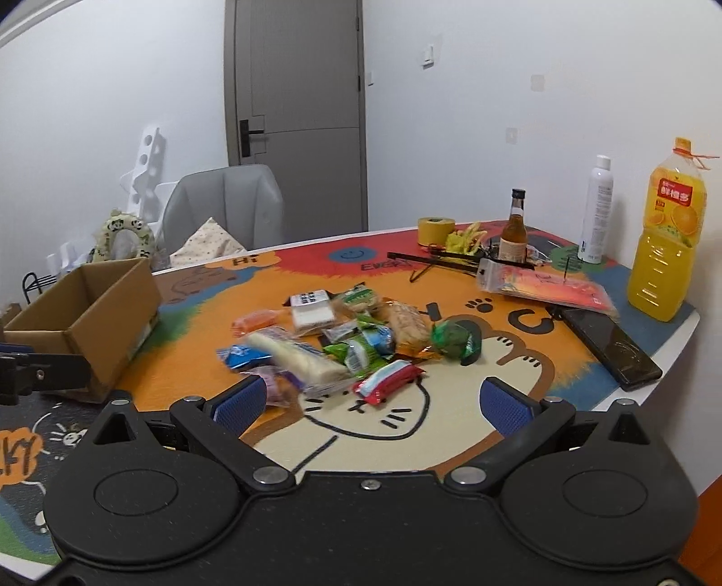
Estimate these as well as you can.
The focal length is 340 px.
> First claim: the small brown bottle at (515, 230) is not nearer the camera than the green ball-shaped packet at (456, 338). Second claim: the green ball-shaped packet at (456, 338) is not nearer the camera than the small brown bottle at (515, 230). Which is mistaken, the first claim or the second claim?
The second claim
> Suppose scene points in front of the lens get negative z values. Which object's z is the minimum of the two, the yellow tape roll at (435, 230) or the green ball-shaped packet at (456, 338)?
The yellow tape roll
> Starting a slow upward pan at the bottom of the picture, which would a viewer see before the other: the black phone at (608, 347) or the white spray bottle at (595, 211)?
The black phone
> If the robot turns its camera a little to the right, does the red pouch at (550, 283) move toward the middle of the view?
Yes
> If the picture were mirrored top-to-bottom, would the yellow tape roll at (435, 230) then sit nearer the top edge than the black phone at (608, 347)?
No
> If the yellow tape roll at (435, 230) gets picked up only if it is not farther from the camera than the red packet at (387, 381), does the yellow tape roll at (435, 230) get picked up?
No
